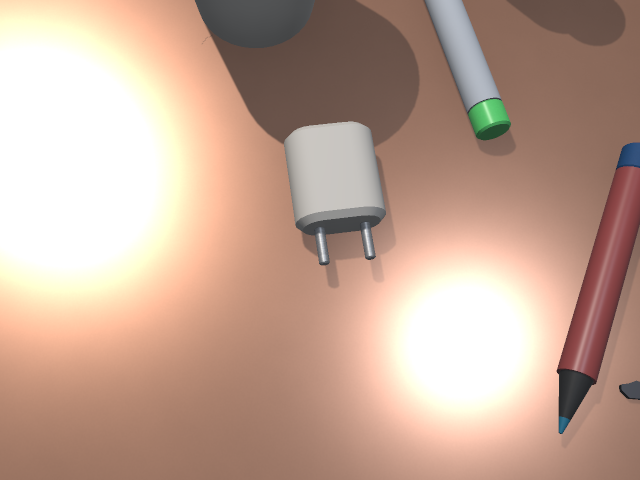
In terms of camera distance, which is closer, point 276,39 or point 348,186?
point 348,186

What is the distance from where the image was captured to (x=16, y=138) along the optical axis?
35.1 centimetres

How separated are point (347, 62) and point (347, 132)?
54mm

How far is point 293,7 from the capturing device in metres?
0.35

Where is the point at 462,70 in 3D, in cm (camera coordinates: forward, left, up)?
(35.7, -6.4, 7.6)

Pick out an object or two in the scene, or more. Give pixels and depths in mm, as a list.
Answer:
- charger [334, 183]: 325 mm

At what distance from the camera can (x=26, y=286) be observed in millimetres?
328

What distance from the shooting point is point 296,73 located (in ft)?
1.21

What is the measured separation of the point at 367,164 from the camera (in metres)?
0.33

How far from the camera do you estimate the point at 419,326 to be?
329 millimetres

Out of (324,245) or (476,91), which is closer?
(324,245)

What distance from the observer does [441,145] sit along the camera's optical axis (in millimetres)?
359

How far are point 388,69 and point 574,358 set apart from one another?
15.4 centimetres

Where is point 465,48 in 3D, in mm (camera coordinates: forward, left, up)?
(359, -65, 86)

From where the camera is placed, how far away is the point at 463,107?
366mm

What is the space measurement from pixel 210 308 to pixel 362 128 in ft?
0.32

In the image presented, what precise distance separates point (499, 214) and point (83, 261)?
17.8 centimetres

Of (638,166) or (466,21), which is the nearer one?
(638,166)
